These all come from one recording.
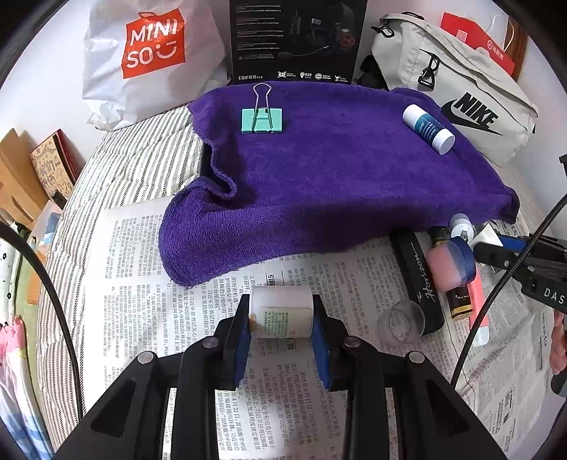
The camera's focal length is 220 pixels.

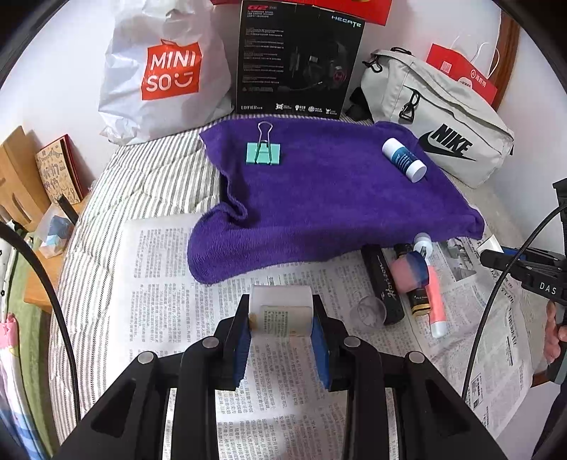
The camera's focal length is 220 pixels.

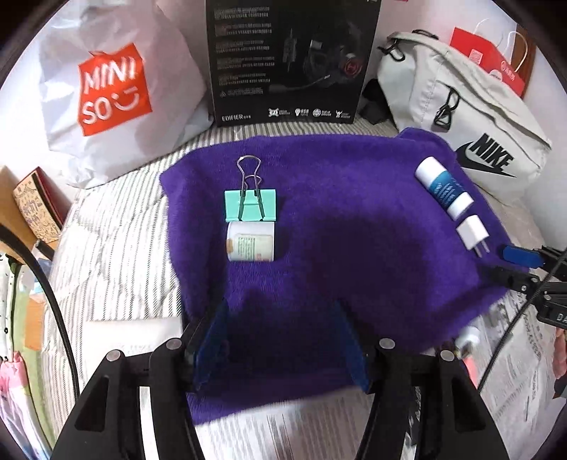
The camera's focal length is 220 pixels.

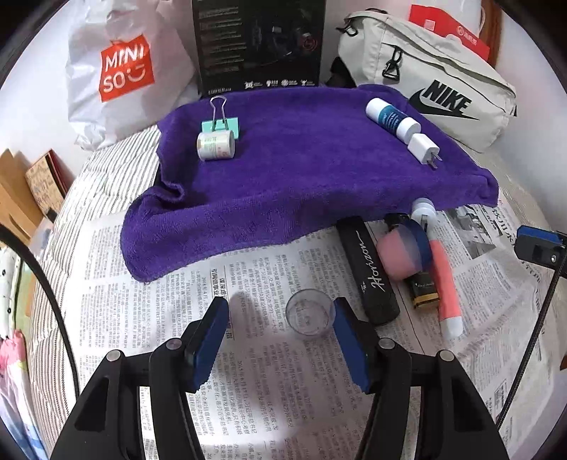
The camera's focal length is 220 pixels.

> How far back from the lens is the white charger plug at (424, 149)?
18.9 centimetres
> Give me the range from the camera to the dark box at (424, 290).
12.1 centimetres
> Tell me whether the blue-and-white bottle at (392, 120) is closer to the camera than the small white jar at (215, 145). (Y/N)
N
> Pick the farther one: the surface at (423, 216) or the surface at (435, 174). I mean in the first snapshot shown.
the surface at (435, 174)
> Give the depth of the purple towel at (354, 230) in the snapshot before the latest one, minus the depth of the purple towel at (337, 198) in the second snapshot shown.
-5.9 centimetres
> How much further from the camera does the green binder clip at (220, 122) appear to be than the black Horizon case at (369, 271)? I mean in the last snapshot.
7.6 centimetres
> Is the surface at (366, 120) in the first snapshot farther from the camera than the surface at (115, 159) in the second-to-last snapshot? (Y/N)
Y
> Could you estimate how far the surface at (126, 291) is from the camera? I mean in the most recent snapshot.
13.0 centimetres
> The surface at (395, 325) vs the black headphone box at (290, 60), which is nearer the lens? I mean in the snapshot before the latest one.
the surface at (395, 325)
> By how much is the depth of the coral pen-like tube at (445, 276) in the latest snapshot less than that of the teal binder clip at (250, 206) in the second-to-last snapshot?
4.9 centimetres
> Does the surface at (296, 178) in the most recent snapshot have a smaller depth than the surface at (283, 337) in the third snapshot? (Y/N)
N
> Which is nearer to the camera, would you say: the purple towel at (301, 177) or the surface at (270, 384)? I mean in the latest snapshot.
the surface at (270, 384)
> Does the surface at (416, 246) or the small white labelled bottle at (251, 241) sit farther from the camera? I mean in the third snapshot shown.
the surface at (416, 246)
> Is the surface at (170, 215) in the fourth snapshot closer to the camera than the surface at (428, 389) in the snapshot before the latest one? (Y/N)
N
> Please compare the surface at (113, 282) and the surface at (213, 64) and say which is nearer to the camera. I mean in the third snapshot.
the surface at (113, 282)
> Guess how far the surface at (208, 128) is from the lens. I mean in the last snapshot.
20.5 centimetres
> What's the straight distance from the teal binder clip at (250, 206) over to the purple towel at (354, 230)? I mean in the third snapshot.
9.0 centimetres
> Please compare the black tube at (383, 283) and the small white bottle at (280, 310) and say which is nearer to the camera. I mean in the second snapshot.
the small white bottle
